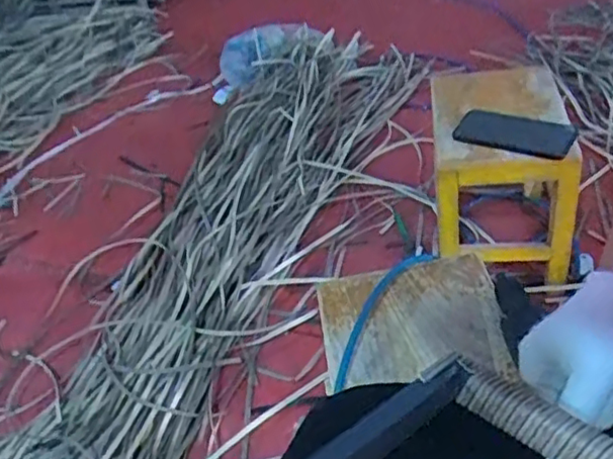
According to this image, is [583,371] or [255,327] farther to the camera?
[255,327]

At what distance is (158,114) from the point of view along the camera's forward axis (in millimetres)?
1743

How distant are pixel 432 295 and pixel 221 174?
841 mm

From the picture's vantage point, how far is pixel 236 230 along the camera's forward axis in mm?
1269

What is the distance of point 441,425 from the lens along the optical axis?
425 mm

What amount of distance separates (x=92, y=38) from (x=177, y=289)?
1.341 metres

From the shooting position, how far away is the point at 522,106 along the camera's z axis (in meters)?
1.007

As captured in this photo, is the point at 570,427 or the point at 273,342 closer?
the point at 570,427

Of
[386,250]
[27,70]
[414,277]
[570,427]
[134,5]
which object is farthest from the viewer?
[134,5]

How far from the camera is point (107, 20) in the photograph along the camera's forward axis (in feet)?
7.537

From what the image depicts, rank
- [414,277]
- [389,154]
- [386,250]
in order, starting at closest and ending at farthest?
1. [414,277]
2. [386,250]
3. [389,154]

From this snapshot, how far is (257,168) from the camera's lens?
1.450 meters

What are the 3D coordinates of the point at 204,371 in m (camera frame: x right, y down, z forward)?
(-0.158, 0.220, 1.008)

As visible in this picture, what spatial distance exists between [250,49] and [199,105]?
0.338 meters

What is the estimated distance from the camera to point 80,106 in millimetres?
1843

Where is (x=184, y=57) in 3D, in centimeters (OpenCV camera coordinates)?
(-36.4, -51.6, 194.3)

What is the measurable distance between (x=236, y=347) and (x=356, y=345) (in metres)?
0.410

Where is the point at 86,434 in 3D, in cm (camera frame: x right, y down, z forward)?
(-31.6, 29.4, 93.3)

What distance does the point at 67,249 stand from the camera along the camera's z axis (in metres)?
1.335

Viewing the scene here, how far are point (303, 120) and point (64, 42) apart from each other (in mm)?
994

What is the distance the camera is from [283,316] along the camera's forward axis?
109.0 cm

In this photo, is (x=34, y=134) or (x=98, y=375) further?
(x=34, y=134)

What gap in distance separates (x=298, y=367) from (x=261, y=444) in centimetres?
14.1
